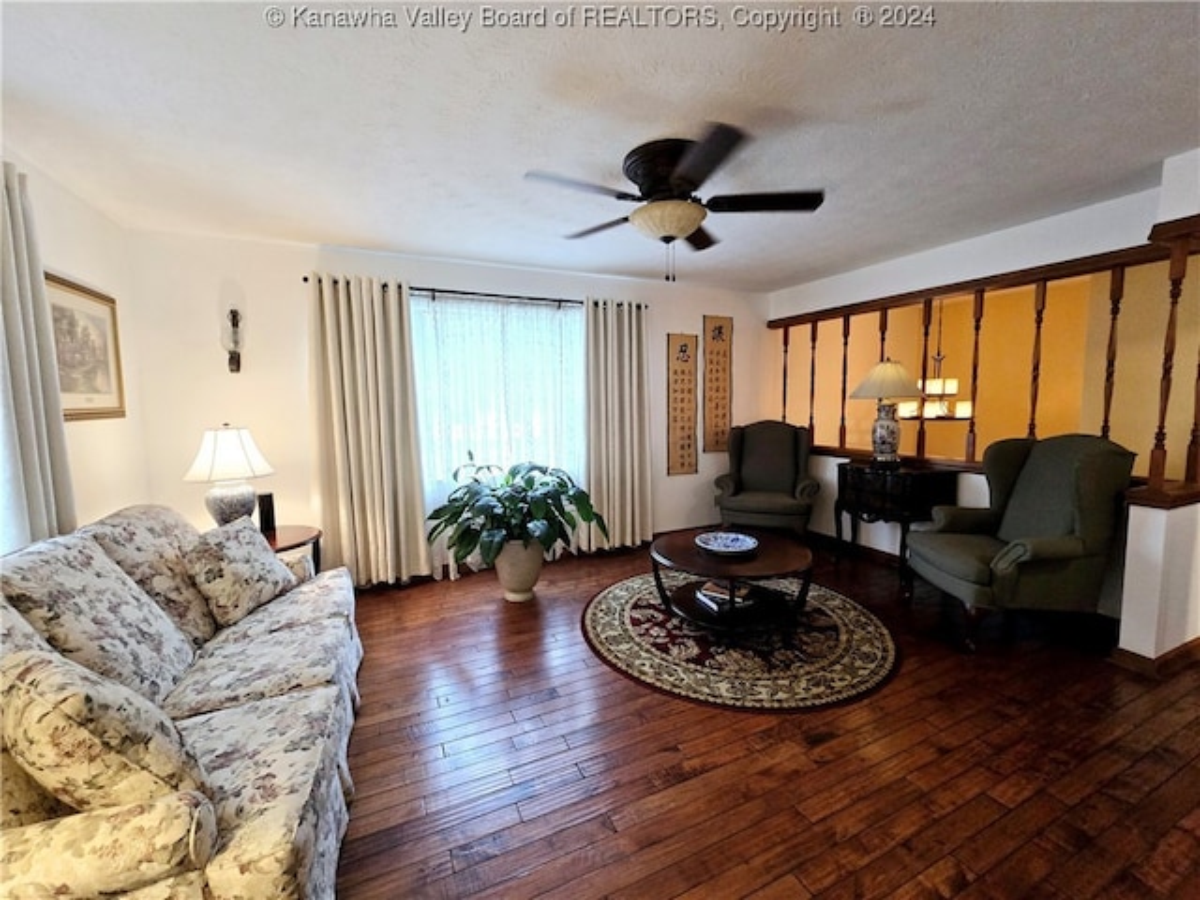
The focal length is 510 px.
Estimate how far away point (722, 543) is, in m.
2.89
